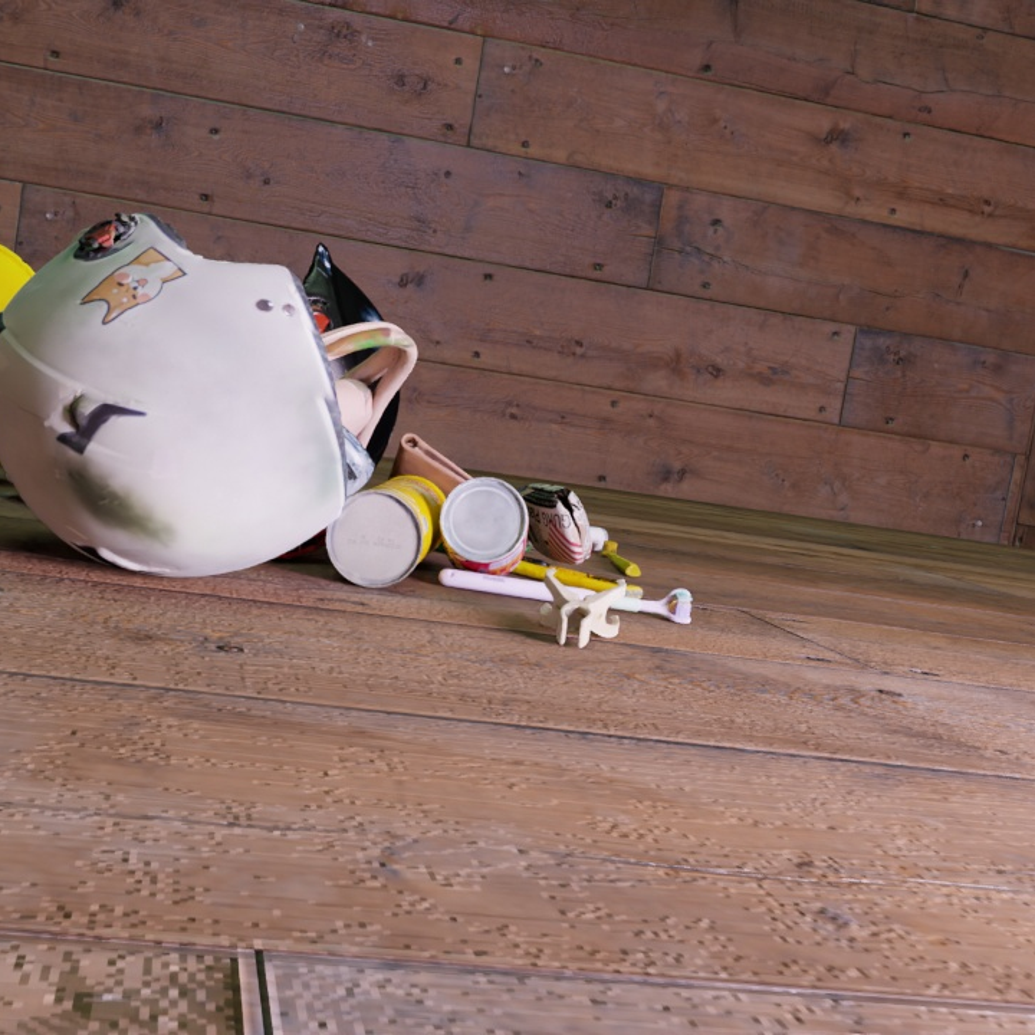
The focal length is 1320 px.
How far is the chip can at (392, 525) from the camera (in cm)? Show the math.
Opposite edges: (326, 532), (437, 532)
Actual span parallel to the image plane ≈ 8.6 cm
Apparent span = 437 − 326 = 111 px
Distance = focal length × actual span / apparent span = 1320 × 8.6 / 111 = 102.3 cm
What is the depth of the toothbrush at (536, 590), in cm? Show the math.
Opposite edges: (441, 584), (692, 606)
Actual span parallel to the image plane ≈ 18.8 cm
Apparent span = √((692 − 441)² + (606 − 584)²) = 252 px
Distance = focal length × actual span / apparent span = 1320 × 18.8 / 252 = 98.5 cm
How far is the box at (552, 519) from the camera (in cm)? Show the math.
Opposite edges: (557, 485), (557, 563)
Actual span parallel to the image plane ≈ 6.8 cm
Apparent span = 563 − 485 = 78 px
Distance = focal length × actual span / apparent span = 1320 × 6.8 / 78 = 115.1 cm
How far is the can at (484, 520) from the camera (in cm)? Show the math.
Opposite edges: (485, 477), (485, 573)
Actual span parallel to the image plane ≈ 7.5 cm
Apparent span = 573 − 477 = 96 px
Distance = focal length × actual span / apparent span = 1320 × 7.5 / 96 = 103.1 cm
